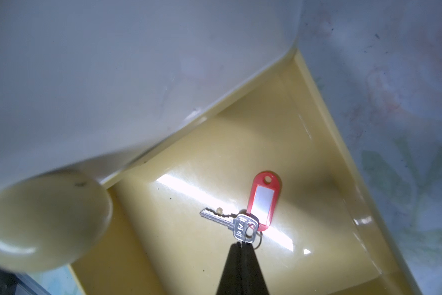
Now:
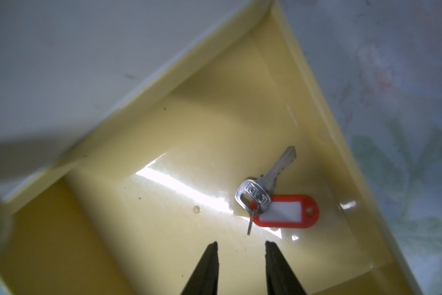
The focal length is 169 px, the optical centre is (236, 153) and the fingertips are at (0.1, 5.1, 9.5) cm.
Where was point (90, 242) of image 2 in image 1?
[127, 234]
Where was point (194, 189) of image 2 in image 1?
[218, 192]
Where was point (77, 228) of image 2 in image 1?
[118, 221]
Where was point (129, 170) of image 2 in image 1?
[161, 173]
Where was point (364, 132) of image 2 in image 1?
[373, 148]
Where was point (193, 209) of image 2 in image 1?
[216, 210]
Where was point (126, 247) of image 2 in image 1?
[155, 241]
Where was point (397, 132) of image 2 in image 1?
[405, 149]
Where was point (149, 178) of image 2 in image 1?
[180, 181]
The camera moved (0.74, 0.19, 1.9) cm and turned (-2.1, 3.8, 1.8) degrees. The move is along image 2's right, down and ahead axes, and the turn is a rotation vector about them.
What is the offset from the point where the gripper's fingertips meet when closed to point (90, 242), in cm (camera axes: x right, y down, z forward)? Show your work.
Match in image 1: (127, 234)
Lens distortion: small
Corrected for the turn = (127, 234) rotated by (2.1, -3.8, -1.8) degrees = (115, 234)
Shift in x = 115 - 90 = 25 px
Pixels from centre = 115 - 236 = -121 px
Depth = (focal length × move right - pixels from centre × move ahead) / shift = (169 × 0.74 - (-121) × 1.9) / 25 = (125.06 - (-229.9)) / 25 = 354.96 / 25 = 14.2 cm
Right of the camera ≈ -12.4 cm
Down from the camera ≈ 7.0 cm
From the fingertips = (right, down, depth) - fingertips = (-12.4, 7.0, 14.2) - (0.1, 5.1, 9.5) = (-12.5, 1.9, 4.7) cm
Between the fingers? no
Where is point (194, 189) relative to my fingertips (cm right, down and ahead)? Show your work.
Match in image 1: (218, 192)
Lens distortion: small
Corrected for the turn = (218, 192) rotated by (2.1, -3.8, -1.8) degrees = (208, 187)
Shift in x = 208 - 194 = 14 px
Pixels from centre = 208 - 236 = -28 px
Depth = (focal length × move right - pixels from centre × move ahead) / shift = (169 × 0.74 - (-28) × 1.9) / 14 = (125.06 - (-53.2)) / 14 = 178.26 / 14 = 12.7 cm
Right of the camera ≈ -3.2 cm
Down from the camera ≈ 2.5 cm
From the fingertips = (right, down, depth) - fingertips = (-3.2, 2.5, 12.7) - (0.1, 5.1, 9.5) = (-3.3, -2.6, 3.2) cm
Between the fingers? no
